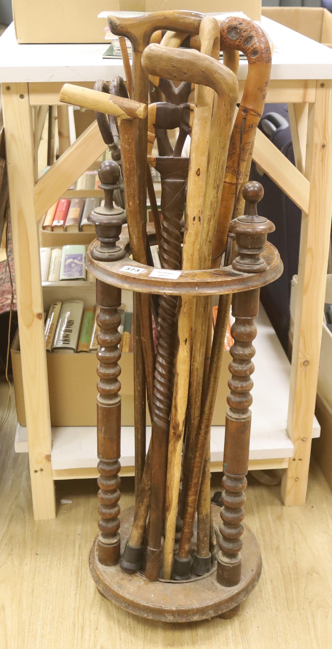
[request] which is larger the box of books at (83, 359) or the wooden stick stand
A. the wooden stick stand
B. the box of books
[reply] A
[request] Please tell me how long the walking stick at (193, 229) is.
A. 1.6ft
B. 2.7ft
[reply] B
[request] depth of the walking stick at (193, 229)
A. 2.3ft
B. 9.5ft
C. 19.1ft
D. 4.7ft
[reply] D
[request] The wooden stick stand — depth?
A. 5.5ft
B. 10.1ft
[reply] A
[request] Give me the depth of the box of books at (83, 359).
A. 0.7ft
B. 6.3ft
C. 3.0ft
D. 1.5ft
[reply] B
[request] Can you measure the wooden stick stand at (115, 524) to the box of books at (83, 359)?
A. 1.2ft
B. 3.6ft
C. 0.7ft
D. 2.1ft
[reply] A
